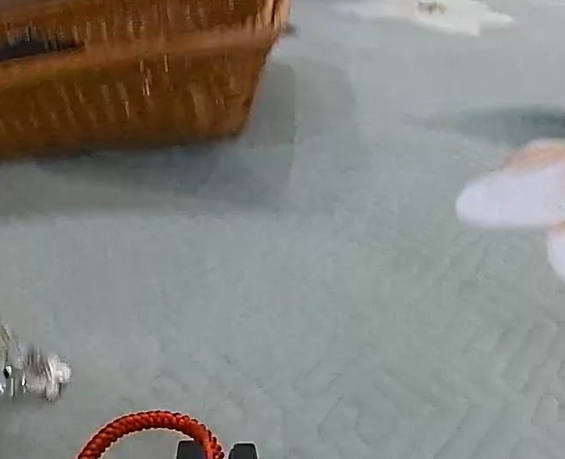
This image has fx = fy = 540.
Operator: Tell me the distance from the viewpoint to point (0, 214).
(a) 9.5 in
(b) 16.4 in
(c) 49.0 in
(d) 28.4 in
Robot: a
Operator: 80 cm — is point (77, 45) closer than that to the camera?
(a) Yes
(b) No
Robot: a
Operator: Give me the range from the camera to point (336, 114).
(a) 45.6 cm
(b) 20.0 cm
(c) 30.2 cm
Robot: c
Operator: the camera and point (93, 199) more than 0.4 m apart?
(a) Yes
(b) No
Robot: b
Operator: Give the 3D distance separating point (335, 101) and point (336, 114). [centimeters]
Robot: 2.0 cm
